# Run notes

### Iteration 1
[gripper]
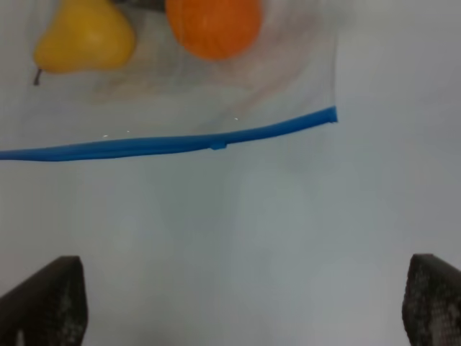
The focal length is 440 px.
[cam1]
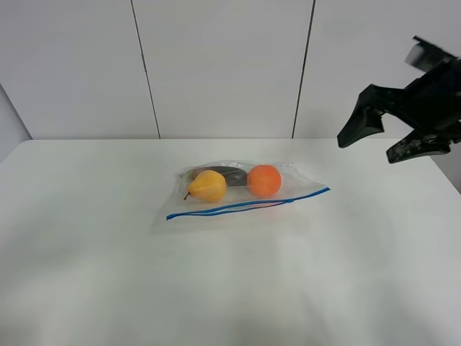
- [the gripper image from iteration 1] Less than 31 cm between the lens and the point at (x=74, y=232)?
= No
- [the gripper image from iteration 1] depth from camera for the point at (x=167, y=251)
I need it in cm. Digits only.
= 41.3

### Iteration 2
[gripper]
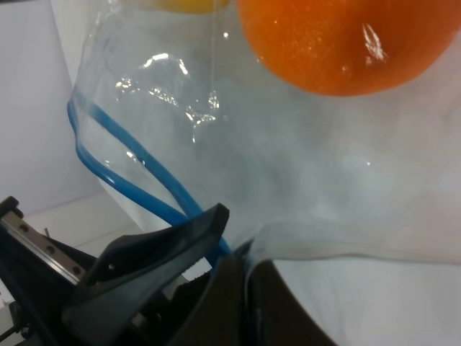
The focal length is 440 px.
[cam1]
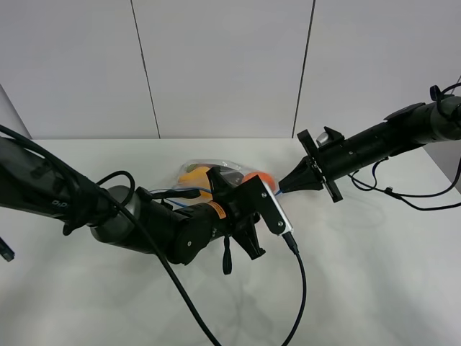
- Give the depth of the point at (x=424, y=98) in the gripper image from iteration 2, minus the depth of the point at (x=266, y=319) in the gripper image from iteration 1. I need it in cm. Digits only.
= -19.9
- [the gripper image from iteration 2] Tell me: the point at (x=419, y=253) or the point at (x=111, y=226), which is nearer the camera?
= point at (x=419, y=253)
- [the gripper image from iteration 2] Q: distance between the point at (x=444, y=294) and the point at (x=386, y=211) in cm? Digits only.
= 4.8
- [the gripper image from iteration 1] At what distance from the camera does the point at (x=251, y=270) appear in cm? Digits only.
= 38.4
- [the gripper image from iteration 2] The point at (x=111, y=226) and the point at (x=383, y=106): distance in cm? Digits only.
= 129.2
